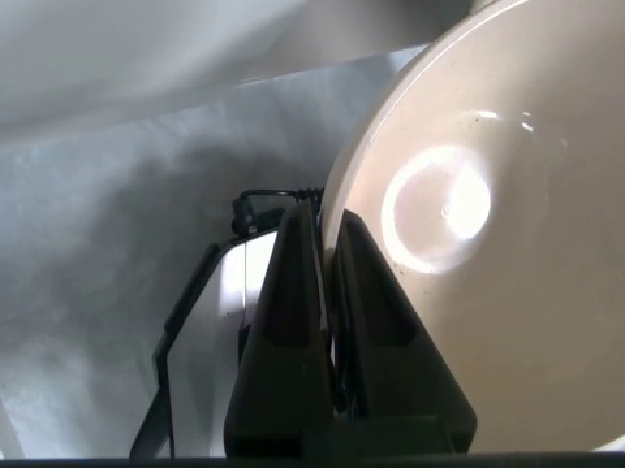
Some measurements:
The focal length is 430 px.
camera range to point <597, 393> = 0.161 m.
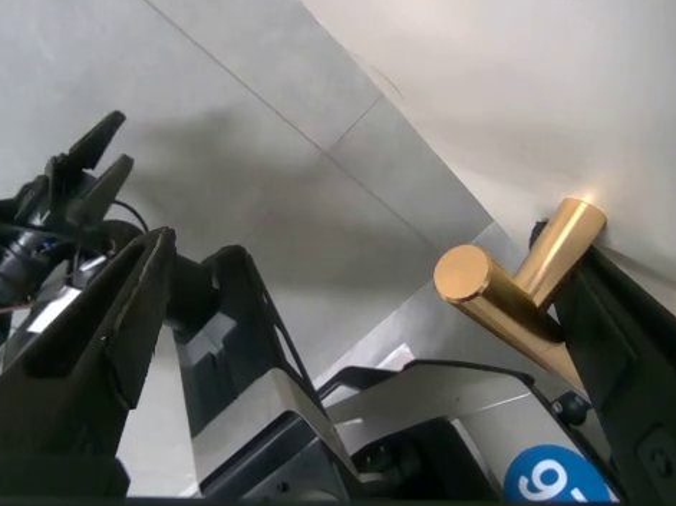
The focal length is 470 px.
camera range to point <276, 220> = 0.703 m.
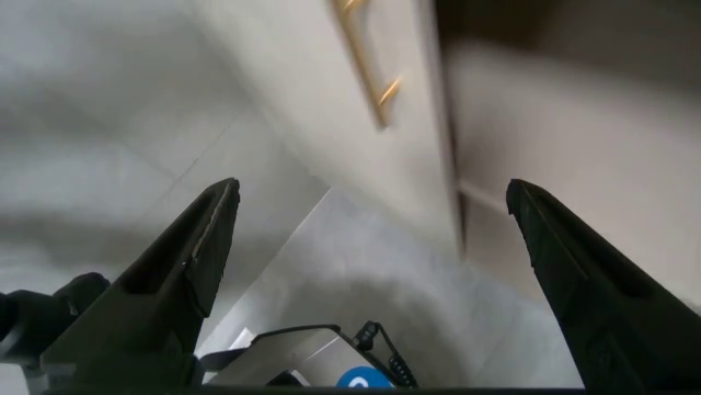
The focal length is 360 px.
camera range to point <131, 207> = 0.605 m.
